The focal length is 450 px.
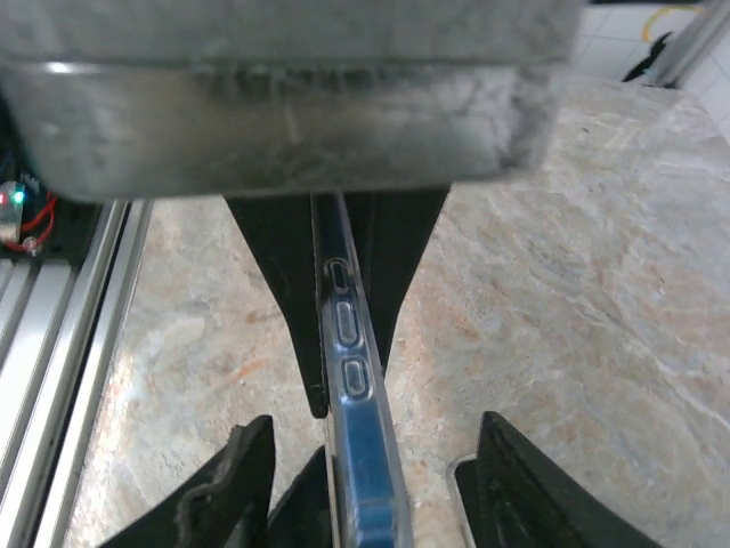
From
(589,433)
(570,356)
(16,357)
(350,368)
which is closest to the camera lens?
(350,368)

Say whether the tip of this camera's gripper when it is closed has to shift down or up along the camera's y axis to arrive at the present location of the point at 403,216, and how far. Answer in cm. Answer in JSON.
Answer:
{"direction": "up", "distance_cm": 4.8}

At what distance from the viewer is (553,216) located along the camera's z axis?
475 millimetres

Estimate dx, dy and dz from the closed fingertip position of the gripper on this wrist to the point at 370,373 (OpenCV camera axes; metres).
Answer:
(-0.002, -0.015, -0.007)

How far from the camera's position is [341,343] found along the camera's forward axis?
0.091m

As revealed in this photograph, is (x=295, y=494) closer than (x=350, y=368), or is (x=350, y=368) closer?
(x=350, y=368)

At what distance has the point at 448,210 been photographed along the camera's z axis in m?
0.455

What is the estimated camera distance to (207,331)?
0.347 m

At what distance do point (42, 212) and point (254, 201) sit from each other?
0.367 m

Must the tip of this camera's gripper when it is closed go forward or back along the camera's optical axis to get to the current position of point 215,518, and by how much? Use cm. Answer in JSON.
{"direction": "back", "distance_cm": 3.4}

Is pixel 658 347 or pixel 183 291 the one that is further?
pixel 658 347

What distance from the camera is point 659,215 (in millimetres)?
505

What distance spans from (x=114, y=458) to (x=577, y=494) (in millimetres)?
315

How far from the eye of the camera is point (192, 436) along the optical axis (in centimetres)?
30.5

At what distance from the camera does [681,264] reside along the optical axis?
1.538ft

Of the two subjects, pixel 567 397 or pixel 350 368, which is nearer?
pixel 350 368

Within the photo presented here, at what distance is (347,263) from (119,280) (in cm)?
32.4

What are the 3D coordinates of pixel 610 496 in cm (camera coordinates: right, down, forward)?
(18.1, 16.5, 33.0)

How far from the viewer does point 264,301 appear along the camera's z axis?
14.49 inches

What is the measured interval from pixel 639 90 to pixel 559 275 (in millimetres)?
397

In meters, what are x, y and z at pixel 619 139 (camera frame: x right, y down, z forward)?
(0.322, -0.173, 0.568)

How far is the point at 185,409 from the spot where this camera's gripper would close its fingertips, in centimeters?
26.3

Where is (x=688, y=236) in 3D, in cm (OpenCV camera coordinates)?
(35.6, -4.2, 49.3)

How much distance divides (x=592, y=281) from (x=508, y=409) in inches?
6.68

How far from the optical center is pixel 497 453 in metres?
0.080

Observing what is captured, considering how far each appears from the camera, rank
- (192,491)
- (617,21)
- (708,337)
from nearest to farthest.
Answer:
(192,491), (708,337), (617,21)

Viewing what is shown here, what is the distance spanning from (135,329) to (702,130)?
738 millimetres
